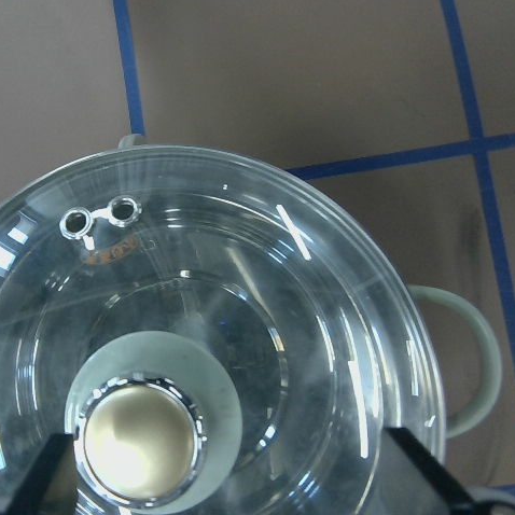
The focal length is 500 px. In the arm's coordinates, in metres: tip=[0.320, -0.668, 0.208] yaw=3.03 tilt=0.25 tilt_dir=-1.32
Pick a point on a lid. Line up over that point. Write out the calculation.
Lid: at (211, 359)
Going straight down, the gripper lands at: (226, 422)
Error right in the image ≈ -0.006 m
Error up in the image ≈ 0.024 m
Image right, in the arm's axes = (cos(yaw), sin(yaw)) = (cos(3.03), sin(3.03)) = (-0.994, 0.111)
Image up, in the arm's axes = (-sin(yaw), cos(yaw)) = (-0.111, -0.994)
Move = error right · image right + error up · image up = -0.006 · (-0.994, 0.111) + 0.024 · (-0.111, -0.994) = (0.003, -0.025) m
New position = tip + move = (0.320, -0.668) + (0.003, -0.025) = (0.323, -0.693) m
Length of the move = √(0.003² + (-0.025)²) = 0.025 m
Already lined up (within 0.02 m)? 0.025 ≥ 0.02, so no
